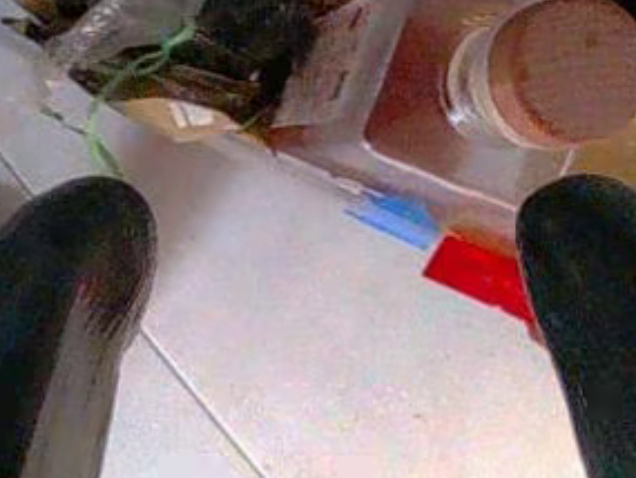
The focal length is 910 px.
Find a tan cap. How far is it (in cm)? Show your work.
Position in the image: (570, 56)
Edge pixels: (553, 0), (585, 140)
Apparent size = √((585 − 553)² + (140 − 0)²) = 144 px
Real size ≈ 3.0 cm
Depth = focal length × real size / apparent size = 910 × 3.0 / 144 = 19.0 cm
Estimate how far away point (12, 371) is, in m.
0.066
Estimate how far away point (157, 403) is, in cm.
62.5
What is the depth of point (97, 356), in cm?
8.0
